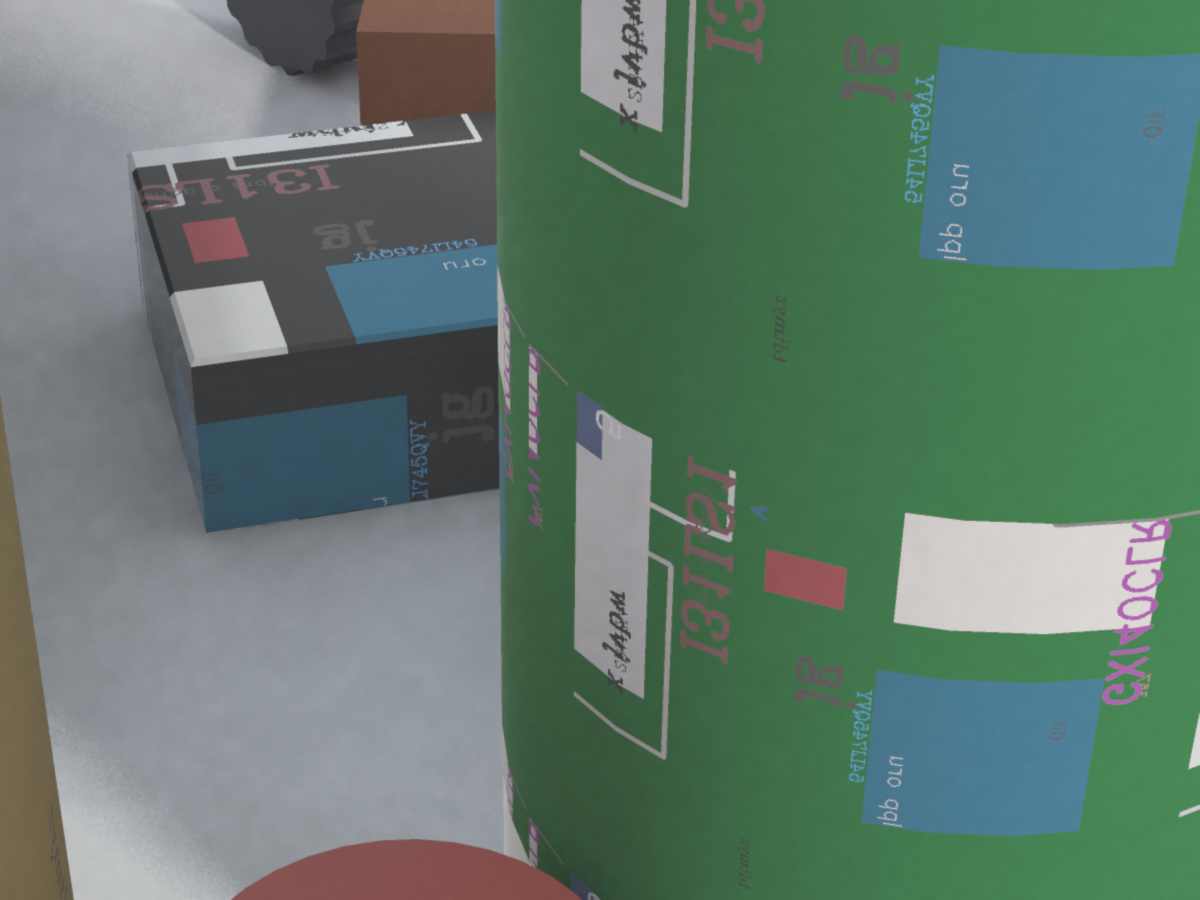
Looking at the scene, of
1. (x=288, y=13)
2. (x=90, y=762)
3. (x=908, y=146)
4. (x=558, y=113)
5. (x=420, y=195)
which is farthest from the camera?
(x=288, y=13)

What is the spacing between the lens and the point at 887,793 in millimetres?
202

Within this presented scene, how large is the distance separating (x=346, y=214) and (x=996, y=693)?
0.208 m

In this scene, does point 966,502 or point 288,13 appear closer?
point 966,502

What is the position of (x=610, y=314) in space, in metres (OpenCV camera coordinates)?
(0.001, -0.011, 0.193)

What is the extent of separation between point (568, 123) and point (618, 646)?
0.049 meters

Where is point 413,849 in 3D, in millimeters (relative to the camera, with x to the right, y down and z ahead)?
(-18, 39, 229)

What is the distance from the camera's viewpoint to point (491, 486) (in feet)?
1.209

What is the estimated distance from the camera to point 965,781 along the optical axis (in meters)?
0.200

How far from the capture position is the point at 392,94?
42.7 cm

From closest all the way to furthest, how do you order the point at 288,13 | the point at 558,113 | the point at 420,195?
1. the point at 558,113
2. the point at 420,195
3. the point at 288,13

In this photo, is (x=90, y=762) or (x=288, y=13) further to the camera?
(x=288, y=13)

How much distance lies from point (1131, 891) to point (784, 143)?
0.261ft

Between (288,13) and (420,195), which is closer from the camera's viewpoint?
(420,195)

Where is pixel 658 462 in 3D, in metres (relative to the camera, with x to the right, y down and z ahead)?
(0.005, 0.001, 0.196)

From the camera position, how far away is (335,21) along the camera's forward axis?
479 millimetres

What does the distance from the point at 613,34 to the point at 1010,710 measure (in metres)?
0.065

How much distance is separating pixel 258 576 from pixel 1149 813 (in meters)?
0.176

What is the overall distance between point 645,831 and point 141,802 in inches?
4.35

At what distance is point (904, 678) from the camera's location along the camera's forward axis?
0.640 feet

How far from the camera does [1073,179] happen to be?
0.169 metres

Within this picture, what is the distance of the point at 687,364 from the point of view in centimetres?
18.9

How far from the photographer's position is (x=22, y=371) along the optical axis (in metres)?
0.398
